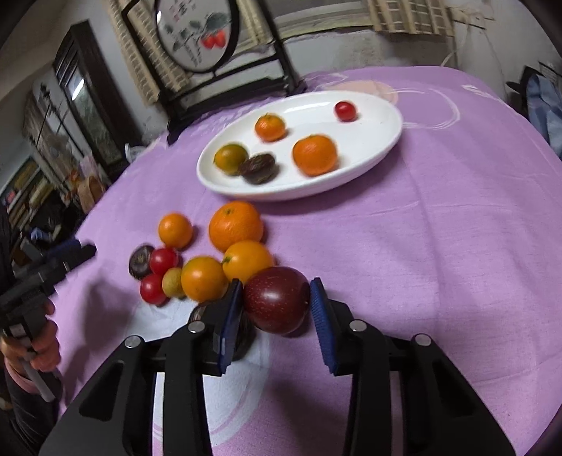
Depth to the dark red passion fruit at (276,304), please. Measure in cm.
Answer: 10.8cm.
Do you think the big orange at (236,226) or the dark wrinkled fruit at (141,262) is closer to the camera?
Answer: The big orange is nearer.
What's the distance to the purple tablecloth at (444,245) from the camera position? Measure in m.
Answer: I'd estimate 0.124m.
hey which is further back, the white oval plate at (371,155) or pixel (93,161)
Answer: Probably pixel (93,161).
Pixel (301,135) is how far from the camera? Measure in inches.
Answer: That's 11.0in.
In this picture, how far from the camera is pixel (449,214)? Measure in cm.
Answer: About 13.5cm.
